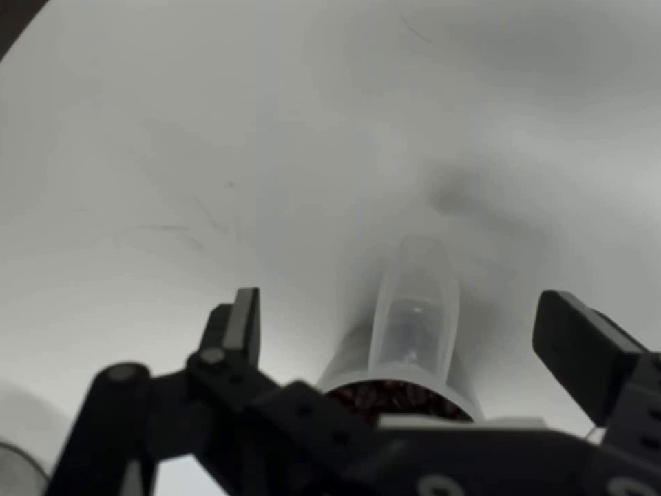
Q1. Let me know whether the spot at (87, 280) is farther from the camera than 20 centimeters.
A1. Yes

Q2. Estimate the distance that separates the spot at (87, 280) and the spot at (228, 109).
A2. 13.5 centimeters

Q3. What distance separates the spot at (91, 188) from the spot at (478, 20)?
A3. 22.1 centimeters

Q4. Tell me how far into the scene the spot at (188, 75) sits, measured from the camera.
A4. 26.1 centimeters

